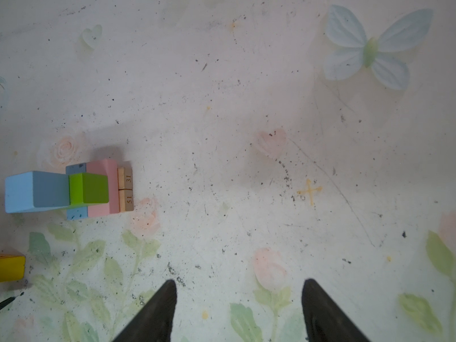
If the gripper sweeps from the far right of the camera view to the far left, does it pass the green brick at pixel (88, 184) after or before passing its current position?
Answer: After
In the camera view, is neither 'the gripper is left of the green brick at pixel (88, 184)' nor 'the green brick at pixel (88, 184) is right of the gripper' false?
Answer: No
